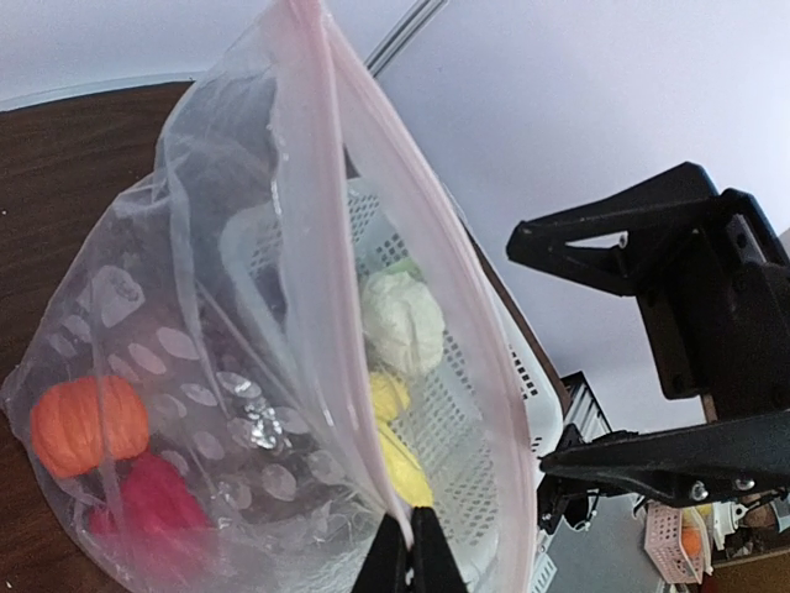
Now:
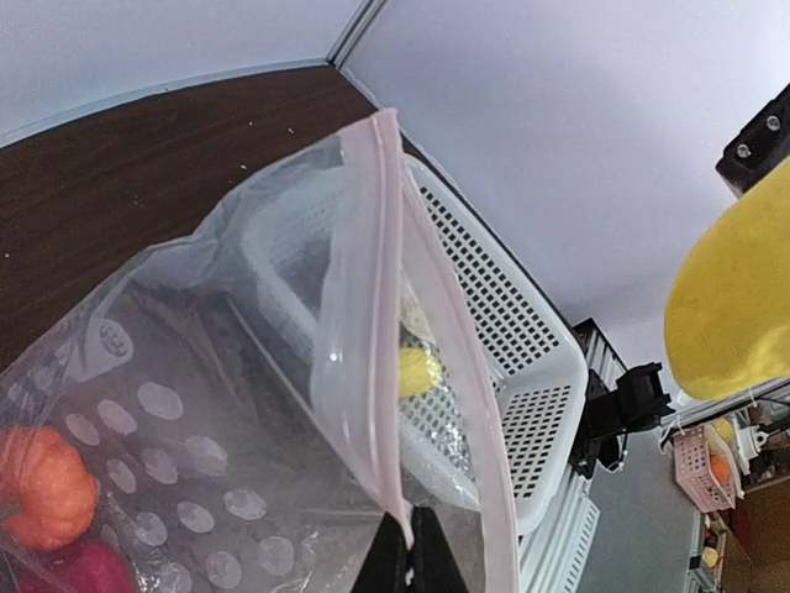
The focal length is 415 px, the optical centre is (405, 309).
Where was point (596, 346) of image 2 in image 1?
[582, 401]
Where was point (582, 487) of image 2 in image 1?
[541, 541]
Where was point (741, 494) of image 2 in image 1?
[709, 570]
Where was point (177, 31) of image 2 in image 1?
[208, 23]
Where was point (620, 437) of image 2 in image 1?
[591, 498]
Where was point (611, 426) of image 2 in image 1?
[584, 485]
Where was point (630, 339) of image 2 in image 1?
[617, 397]
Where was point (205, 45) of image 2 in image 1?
[235, 41]
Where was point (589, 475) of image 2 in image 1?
[551, 530]
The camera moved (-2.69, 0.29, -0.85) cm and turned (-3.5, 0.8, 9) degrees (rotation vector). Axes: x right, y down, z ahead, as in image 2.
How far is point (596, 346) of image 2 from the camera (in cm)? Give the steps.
Match in image 1: (582, 401)
Lens distortion: too large to triangulate
Estimated depth ~ 72.5 cm
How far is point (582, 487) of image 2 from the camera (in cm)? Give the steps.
Match in image 1: (541, 541)
Lens distortion: too large to triangulate
Estimated depth ~ 52.1 cm
